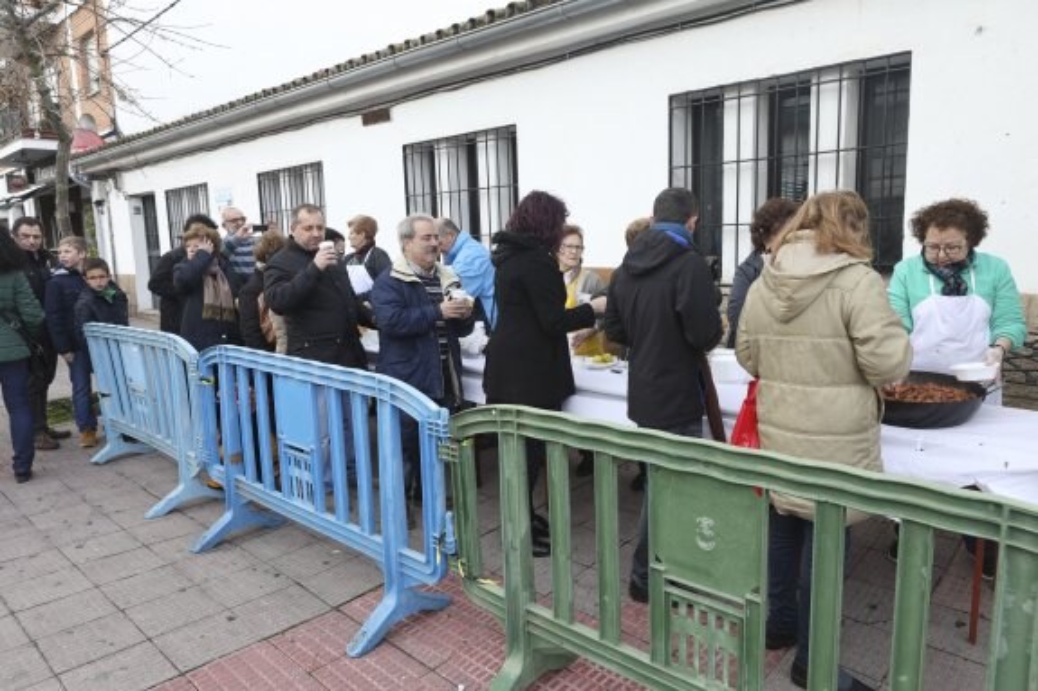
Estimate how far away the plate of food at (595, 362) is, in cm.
373.7
